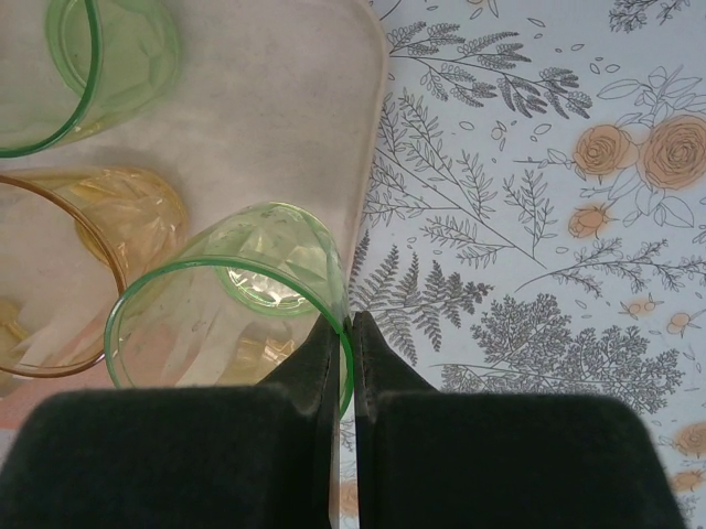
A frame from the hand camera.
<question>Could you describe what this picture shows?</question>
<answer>A black gripper reaches toward clear green and amber tumblers on a pale tray, beside a white surface printed with grey plants and orange roses.</answer>
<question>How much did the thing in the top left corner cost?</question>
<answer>I can't tell from the photo.</answer>
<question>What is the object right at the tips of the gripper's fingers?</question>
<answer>It is a clear green tumbler.</answer>
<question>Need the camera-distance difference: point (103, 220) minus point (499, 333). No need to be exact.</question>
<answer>Approximately -11cm.</answer>
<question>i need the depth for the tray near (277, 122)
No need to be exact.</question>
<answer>Approximately 23cm.</answer>
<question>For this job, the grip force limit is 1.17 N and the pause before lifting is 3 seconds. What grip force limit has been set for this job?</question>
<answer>The grip force limit is 1.17 N.</answer>
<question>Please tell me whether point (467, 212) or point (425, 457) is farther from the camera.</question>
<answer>Point (467, 212).</answer>
